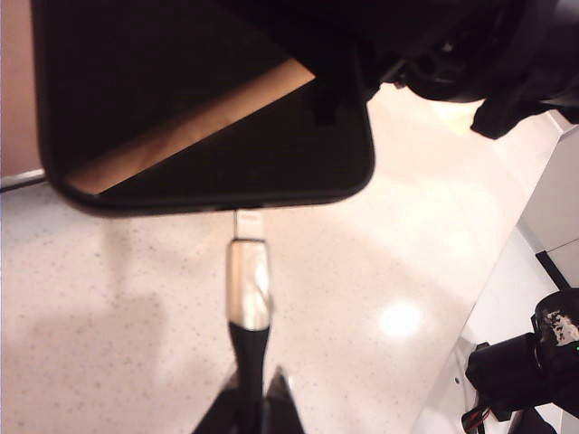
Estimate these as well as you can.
Guess how far point <422, 254> is from the lens. Reply in plain English.

Maybe 33.7 centimetres.

What is the depth value of point <388, 42>? Reply in plain English.

Estimated at 11.4 centimetres.

In this picture, how far from the camera is point <167, 281>? Reply in plain English.

18.6 centimetres from the camera.

Tell me if point <348, 257> is beyond 70 centimetres from the camera. Yes or no?

no

